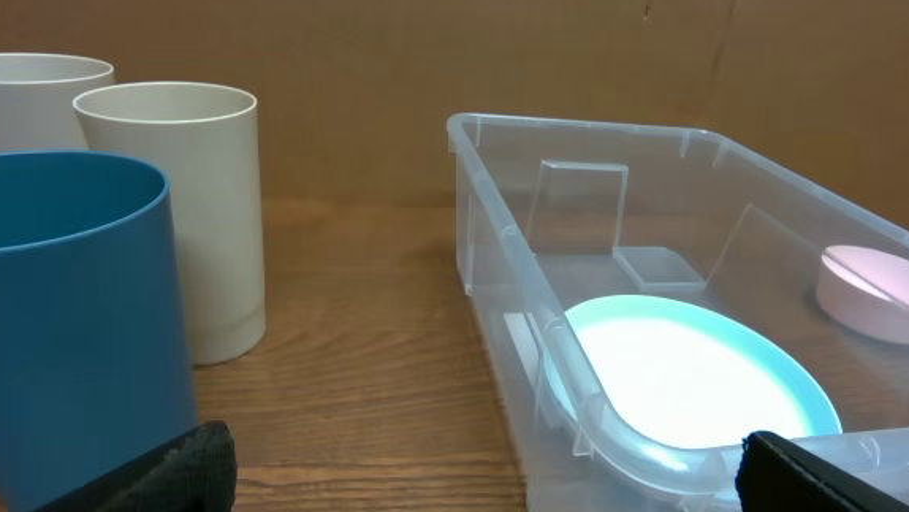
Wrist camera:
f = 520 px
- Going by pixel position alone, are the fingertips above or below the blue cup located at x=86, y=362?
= below
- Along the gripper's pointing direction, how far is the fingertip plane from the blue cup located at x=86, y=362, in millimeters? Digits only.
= 82
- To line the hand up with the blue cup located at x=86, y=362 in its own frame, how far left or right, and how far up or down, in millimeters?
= left: 149 / down: 42
